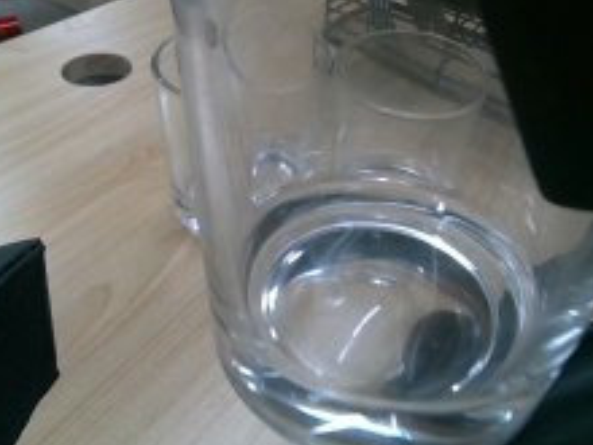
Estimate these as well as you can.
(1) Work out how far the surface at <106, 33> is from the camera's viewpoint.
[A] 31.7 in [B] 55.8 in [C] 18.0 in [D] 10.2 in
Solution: C
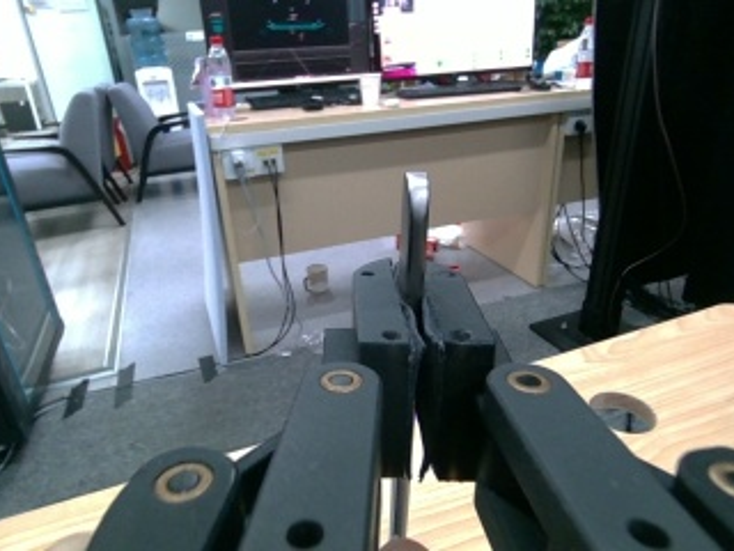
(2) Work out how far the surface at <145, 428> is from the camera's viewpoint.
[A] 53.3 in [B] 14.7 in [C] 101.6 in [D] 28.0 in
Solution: A
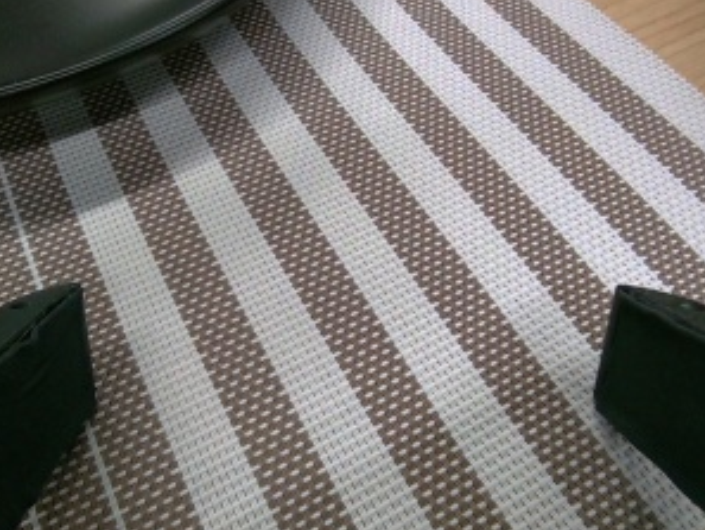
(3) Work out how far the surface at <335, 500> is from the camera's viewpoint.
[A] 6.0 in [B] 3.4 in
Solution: B
